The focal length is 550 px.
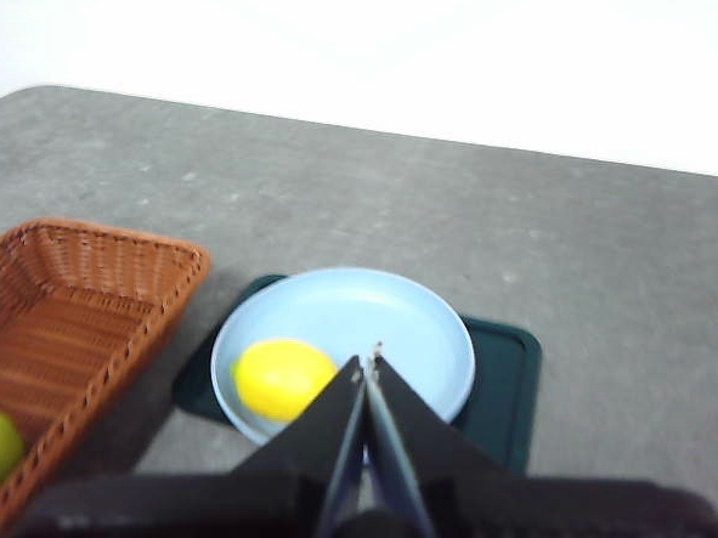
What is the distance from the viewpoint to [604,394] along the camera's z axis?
1.394 feet

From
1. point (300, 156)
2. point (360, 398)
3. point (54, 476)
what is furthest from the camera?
point (300, 156)

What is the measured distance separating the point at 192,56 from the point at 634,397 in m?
0.733

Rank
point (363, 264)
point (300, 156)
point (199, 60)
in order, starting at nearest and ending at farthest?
point (363, 264), point (300, 156), point (199, 60)

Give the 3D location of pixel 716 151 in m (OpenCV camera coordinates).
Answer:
(0.439, -0.145, 0.670)

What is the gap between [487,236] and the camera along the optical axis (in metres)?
0.587

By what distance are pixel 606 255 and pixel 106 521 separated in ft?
1.901

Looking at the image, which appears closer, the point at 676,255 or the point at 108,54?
the point at 676,255

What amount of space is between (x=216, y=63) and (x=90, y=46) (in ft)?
0.719

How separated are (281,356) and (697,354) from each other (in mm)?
344

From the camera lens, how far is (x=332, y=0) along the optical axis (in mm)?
706

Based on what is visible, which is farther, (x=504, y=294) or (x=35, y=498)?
(x=504, y=294)

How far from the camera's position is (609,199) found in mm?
641

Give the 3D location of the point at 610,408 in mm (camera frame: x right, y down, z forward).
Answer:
(190, 106, 415)

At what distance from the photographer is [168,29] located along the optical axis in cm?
80.3

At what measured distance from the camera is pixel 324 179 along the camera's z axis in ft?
2.240

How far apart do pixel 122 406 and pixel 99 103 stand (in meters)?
0.614

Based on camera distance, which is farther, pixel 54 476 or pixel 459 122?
pixel 459 122

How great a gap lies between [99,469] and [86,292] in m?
0.187

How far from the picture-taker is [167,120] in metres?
0.812

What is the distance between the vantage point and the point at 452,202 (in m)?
0.639

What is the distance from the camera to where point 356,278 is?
0.491 meters

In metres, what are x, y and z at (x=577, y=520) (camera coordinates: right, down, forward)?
(0.021, 0.024, 0.053)
